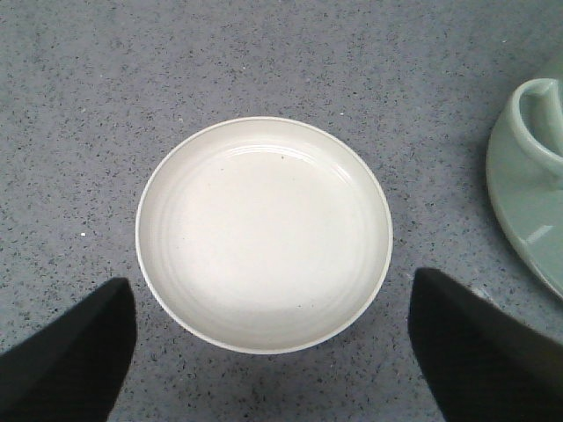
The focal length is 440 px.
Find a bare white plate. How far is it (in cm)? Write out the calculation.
Pixel: (265, 232)
Opposite edges: (135, 235), (391, 235)
Size in the image = 391 - 135 = 256 px
Real size ~ 19.1 cm
Depth = focal length * real size / size in the image = 440 * 19.1 / 256 = 32.8 cm
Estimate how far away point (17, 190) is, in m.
0.368
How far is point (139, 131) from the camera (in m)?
0.400
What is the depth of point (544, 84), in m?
0.286
